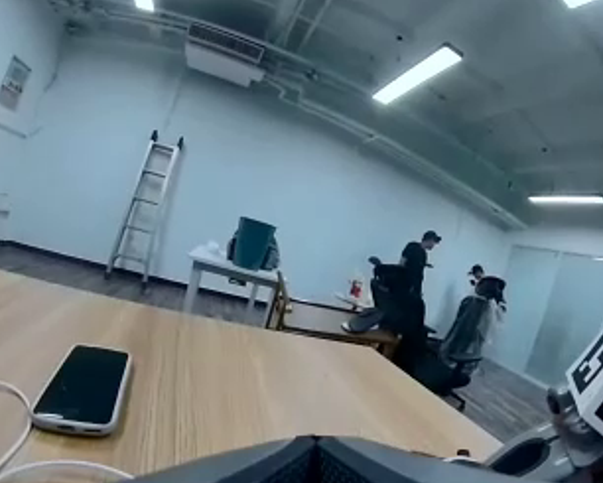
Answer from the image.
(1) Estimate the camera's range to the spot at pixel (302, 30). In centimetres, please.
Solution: 341.6 centimetres
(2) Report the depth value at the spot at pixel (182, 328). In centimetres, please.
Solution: 52.5 centimetres
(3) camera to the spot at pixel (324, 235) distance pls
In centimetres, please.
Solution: 433.7 centimetres
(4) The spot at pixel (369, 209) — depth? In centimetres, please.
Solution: 455.2 centimetres
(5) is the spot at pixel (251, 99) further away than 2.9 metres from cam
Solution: yep
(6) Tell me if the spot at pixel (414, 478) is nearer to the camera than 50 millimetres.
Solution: nope
